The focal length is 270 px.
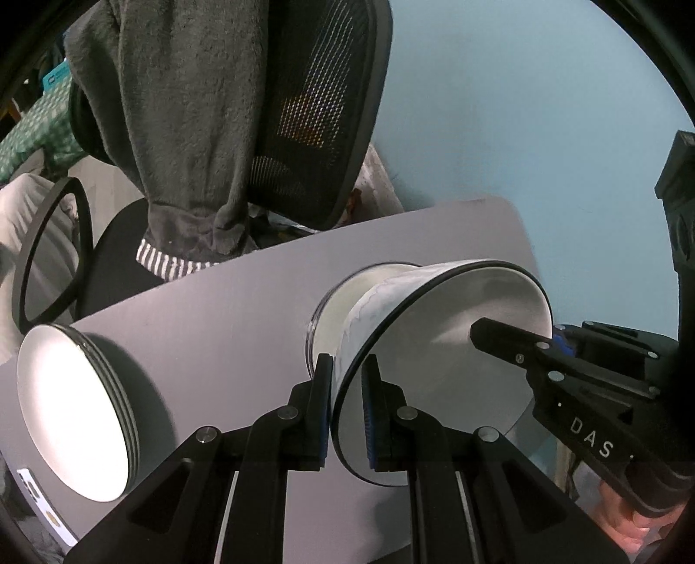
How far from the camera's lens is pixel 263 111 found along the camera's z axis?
22.5 cm

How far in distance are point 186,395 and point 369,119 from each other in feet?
0.955

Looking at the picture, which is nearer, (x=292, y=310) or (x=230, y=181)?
(x=292, y=310)

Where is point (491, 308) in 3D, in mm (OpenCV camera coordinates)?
(84, 9, 138)

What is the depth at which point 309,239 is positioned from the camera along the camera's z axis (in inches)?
9.06

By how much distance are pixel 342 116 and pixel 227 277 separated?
18.5 centimetres

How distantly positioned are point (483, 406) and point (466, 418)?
13 millimetres

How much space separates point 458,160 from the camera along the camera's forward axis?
0.417 m

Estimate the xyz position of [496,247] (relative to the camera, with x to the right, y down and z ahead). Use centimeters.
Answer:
(18.9, -5.8, 29.4)

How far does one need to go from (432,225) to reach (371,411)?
23.4cm

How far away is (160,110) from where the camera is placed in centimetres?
20.1

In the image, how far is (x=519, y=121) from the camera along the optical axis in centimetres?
26.3

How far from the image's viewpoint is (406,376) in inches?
5.66

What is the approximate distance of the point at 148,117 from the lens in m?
0.205

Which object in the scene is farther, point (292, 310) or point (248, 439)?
point (292, 310)

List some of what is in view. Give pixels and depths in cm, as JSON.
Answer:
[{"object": "grey table", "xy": [216, 313], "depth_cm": 20.2}, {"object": "white bowl", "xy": [439, 347], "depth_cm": 14.6}]

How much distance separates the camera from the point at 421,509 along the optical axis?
0.139 ft

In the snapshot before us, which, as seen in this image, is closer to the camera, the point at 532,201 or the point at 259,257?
the point at 259,257
